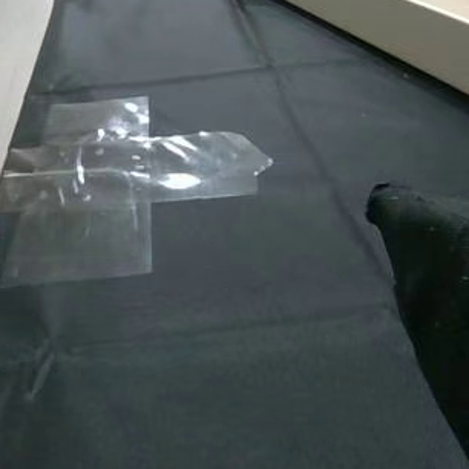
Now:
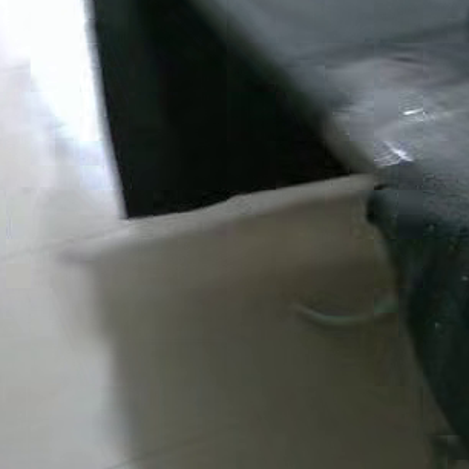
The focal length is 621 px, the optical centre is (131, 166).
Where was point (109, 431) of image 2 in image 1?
hidden
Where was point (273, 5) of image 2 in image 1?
[79, 36]
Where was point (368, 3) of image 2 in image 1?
[161, 44]
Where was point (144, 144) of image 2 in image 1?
hidden
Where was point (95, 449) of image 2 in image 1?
hidden
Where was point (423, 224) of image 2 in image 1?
on the gripper
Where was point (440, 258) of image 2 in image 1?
on the gripper
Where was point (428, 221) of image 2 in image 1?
on the gripper
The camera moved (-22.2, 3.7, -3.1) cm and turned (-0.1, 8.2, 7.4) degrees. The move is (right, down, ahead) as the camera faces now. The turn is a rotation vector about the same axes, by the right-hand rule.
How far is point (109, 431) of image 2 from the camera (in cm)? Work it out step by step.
Match in image 1: hidden, so can't triangulate
Depth by eye ≈ 97.8 cm
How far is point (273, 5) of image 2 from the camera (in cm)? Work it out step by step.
Match in image 1: (79, 36)
Lens distortion: small
With the camera's turn undone = (79, 36) rotated by (0.1, -8.2, -7.4) degrees = (-29, 45)
Shift in x = -29 - 273 = -302 px
Pixels from centre = -29 - 131 = -160 px
Depth = (focal length · move right - pixels from centre · move ahead) / shift = (621 · (-22.2) - (-160) · (-3.1)) / (-302) = (-13786.2 - 496) / (-302) = -14282.2 / (-302) = 47.3 cm
